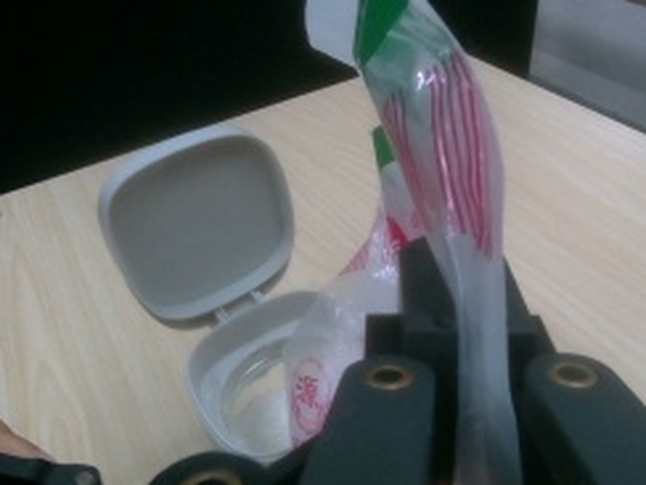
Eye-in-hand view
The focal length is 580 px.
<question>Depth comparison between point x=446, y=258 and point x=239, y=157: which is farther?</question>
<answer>Point x=239, y=157.</answer>
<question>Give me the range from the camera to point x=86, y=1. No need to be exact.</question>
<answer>783 mm.</answer>
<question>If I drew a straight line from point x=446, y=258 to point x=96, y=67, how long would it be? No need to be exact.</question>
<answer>840 mm.</answer>
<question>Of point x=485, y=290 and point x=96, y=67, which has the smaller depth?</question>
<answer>Point x=485, y=290.</answer>
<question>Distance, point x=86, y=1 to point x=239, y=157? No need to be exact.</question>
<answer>674 mm.</answer>
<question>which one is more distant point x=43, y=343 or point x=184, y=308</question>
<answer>Point x=43, y=343.</answer>
